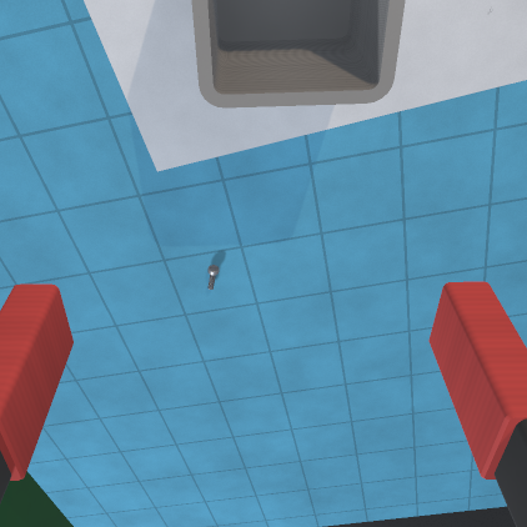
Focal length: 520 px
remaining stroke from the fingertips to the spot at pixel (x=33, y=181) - 18.9 cm.
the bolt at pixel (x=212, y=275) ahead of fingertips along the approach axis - 18.7 cm.
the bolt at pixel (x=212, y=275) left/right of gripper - Left.
